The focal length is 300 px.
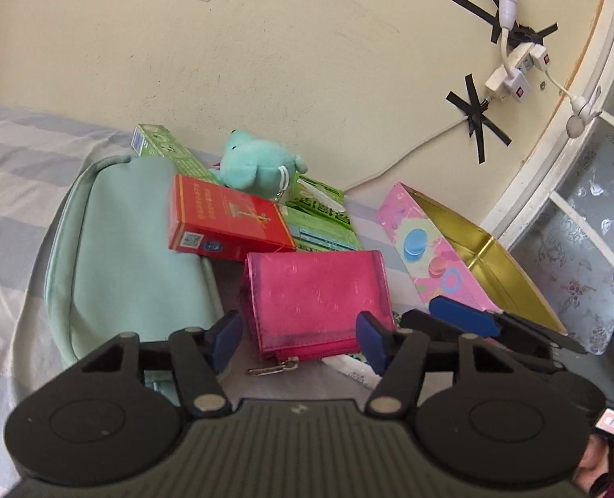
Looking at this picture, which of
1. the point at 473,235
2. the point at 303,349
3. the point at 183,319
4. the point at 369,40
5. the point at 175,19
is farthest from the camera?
the point at 473,235

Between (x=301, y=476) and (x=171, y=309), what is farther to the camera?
(x=171, y=309)

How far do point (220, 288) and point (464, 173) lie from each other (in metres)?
0.551

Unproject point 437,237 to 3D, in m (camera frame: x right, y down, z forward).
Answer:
(0.162, -0.015, 0.347)

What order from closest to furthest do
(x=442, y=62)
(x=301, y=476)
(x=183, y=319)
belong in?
(x=301, y=476)
(x=183, y=319)
(x=442, y=62)

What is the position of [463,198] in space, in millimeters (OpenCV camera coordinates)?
(351, -113, 599)

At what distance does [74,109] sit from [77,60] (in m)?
0.074

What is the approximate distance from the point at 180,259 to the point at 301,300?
0.079 m

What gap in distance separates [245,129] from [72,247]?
30.7 centimetres

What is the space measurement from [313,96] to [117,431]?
1.407 feet

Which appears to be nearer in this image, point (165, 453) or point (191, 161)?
point (165, 453)

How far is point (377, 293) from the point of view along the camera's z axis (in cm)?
20.4

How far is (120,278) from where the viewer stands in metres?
0.149

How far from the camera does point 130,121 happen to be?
1.095 ft

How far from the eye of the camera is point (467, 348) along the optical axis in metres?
0.082

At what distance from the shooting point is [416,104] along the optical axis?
42.5 cm

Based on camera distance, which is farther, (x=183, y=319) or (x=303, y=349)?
(x=303, y=349)

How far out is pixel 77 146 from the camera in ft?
0.829

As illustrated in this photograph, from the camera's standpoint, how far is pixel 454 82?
0.407 m

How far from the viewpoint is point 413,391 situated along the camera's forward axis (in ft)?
0.212

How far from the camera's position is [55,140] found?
0.239 meters

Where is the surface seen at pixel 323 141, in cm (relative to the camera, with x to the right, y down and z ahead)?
(2.6, -16.5, 43.8)

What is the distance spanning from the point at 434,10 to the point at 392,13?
0.077 m
